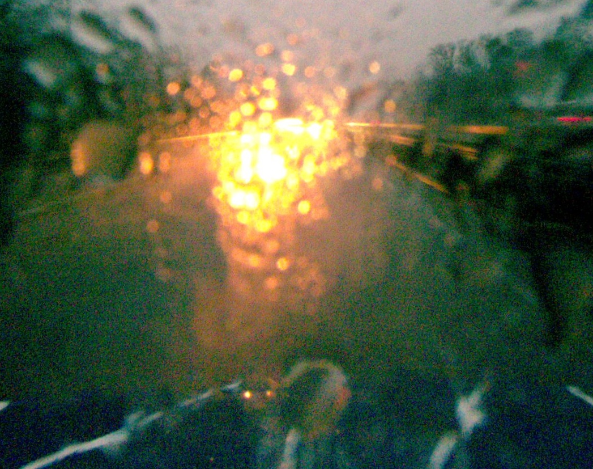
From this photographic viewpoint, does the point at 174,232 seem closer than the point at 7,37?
Yes

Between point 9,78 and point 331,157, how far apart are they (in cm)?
4647

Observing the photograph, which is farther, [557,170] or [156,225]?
[156,225]

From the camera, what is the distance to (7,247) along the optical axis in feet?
25.3

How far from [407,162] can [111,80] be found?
33.9 m

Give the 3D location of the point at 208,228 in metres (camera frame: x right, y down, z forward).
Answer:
(-1.44, -0.12, 8.56)

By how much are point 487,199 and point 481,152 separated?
350cm

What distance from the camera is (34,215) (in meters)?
10.6

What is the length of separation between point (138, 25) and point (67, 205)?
59311 mm

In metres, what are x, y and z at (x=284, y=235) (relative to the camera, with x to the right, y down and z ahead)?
(-0.18, -0.01, 7.32)

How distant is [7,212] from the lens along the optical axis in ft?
36.5

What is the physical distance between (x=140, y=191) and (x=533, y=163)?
943 centimetres

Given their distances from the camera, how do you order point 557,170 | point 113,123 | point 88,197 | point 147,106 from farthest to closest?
point 113,123 → point 147,106 → point 88,197 → point 557,170

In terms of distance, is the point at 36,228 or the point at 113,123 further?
the point at 113,123

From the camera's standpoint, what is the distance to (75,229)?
8.91 meters

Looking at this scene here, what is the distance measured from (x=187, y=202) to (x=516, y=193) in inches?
268

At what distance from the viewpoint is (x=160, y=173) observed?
18.4m

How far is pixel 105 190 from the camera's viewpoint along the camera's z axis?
46.2ft

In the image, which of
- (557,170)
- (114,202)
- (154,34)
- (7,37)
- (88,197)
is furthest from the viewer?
(154,34)

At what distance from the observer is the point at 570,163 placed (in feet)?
28.5

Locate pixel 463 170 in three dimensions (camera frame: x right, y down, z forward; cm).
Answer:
(473, -180, 1450)

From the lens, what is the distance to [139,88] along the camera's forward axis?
140ft

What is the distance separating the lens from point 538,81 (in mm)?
67531
